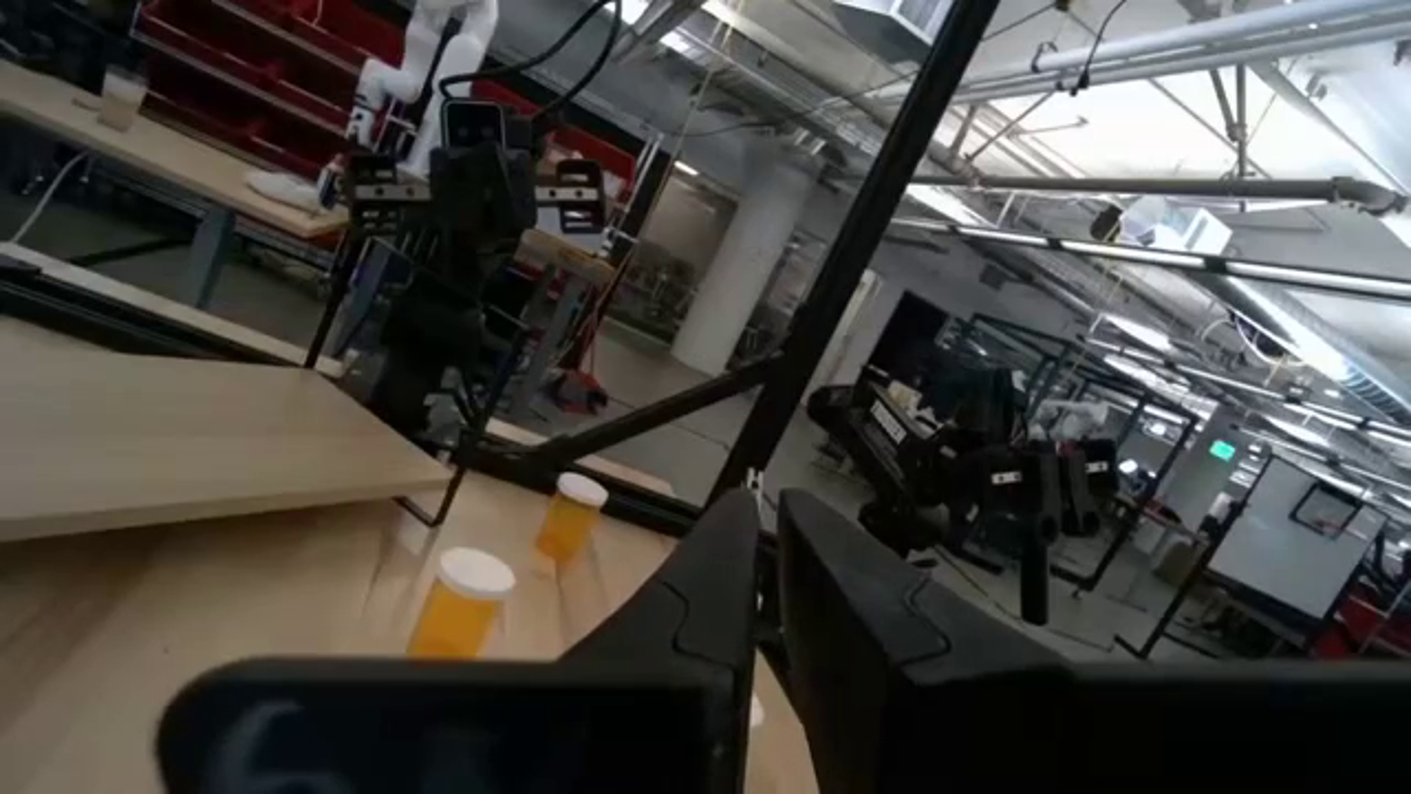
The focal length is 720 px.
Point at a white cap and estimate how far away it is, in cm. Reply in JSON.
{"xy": [472, 572], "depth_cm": 41.5}
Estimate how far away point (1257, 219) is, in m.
4.221
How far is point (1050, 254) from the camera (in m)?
5.071
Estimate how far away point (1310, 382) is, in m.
4.577
